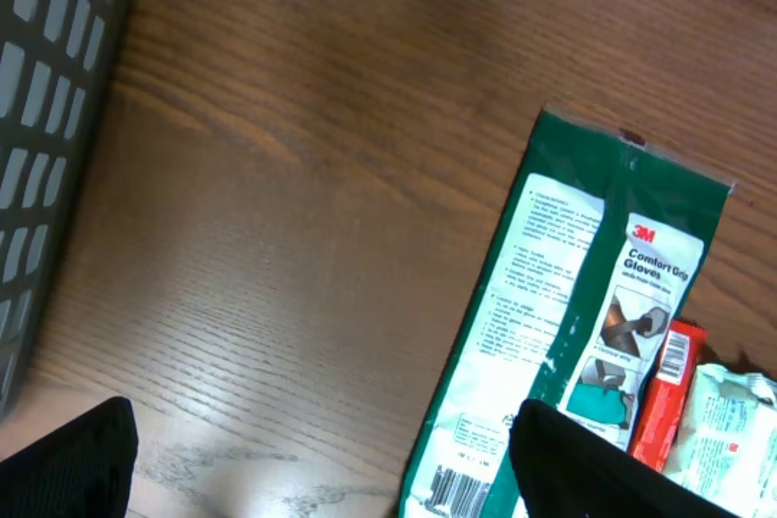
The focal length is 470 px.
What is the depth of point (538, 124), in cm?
29.4
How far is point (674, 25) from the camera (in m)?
0.293
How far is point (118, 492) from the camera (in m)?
0.094
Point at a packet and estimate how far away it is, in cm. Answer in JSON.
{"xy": [602, 238], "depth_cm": 29.0}
